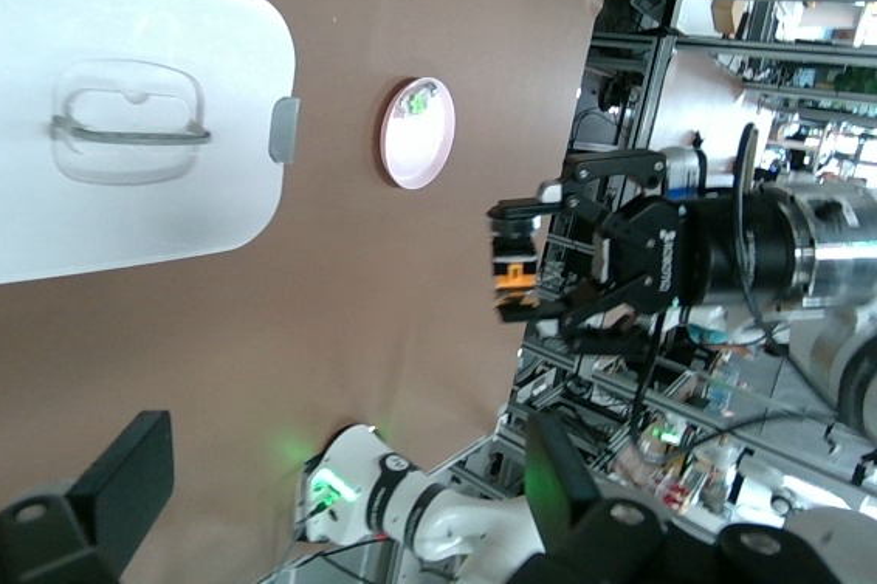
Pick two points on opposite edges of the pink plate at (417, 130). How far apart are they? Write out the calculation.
Physical span: about 18.2 cm
Opposite edges: (409, 188), (425, 78)
Span in the image = sqrt((425 - 409)^2 + (188 - 78)^2) = 111 px
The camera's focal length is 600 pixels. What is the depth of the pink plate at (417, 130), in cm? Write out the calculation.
Distance = focal length * physical span / span in the image = 600 * 18.2 / 111 = 98.4 cm
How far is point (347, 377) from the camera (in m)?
1.030
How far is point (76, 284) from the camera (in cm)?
62.3
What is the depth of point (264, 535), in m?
0.962
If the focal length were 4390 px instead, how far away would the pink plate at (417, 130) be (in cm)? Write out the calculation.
Distance = focal length * physical span / span in the image = 4390 * 18.2 / 111 = 719.8 cm
